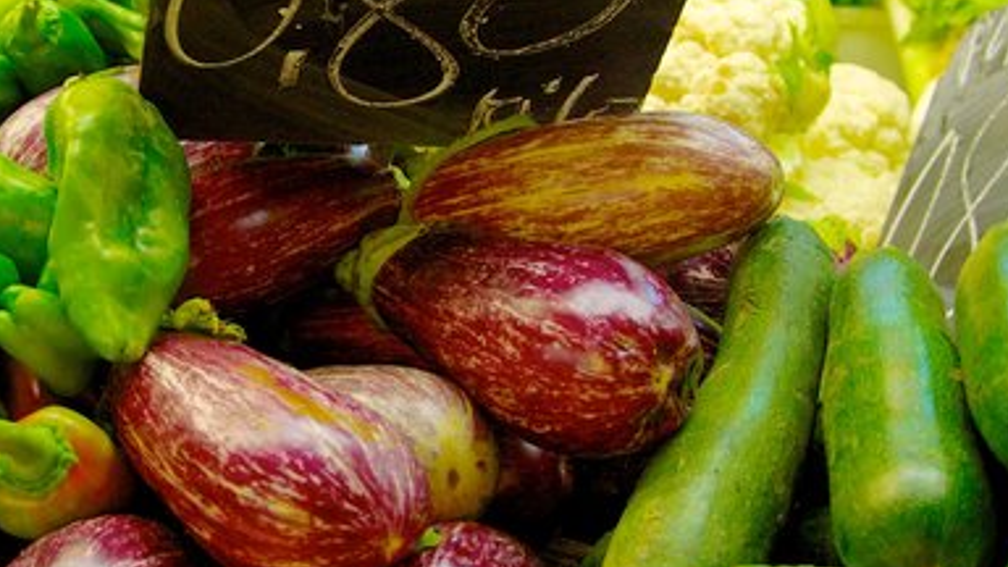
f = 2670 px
What's the depth of the purple eggplant @ x=607, y=185 in this frame? Use inches. Leave out the unit. Answer: 39.3
What depth would a depth sensor at the camera report for point x=549, y=368? Use inches. Leave out the unit. Answer: 36.8
If I'm looking through this camera, how far away is the cucumber @ x=720, y=458? Use inches. Leave out the unit. Answer: 35.8
depth of point x=788, y=311
Use inches. Leave out the unit. Answer: 38.5
